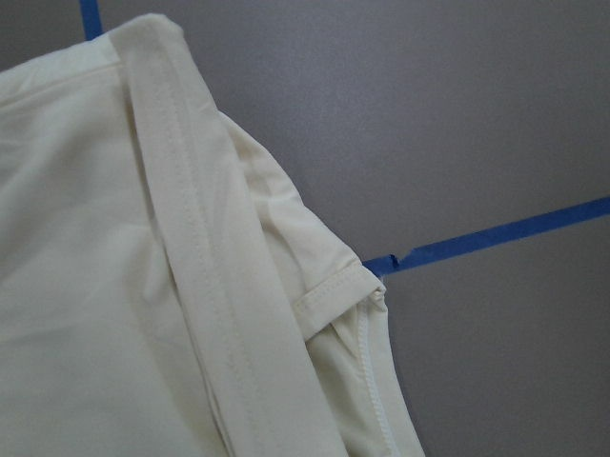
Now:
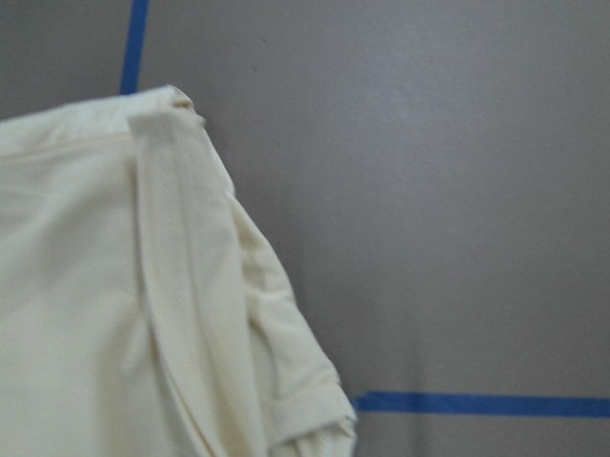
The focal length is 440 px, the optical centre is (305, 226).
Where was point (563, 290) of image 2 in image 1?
out of view
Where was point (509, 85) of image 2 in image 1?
out of view
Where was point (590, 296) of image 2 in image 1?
out of view
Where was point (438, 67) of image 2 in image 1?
out of view
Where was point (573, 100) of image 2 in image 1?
out of view
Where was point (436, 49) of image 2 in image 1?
out of view
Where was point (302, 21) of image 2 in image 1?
out of view
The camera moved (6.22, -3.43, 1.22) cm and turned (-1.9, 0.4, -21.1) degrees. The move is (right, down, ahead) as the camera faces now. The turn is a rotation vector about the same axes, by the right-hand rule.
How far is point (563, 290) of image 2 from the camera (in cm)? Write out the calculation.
Same point in image 1: out of view, so can't triangulate
Estimated depth ≈ 26.1 cm
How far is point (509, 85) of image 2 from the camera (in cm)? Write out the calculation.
Same point in image 1: out of view, so can't triangulate
Estimated depth ≈ 28.6 cm
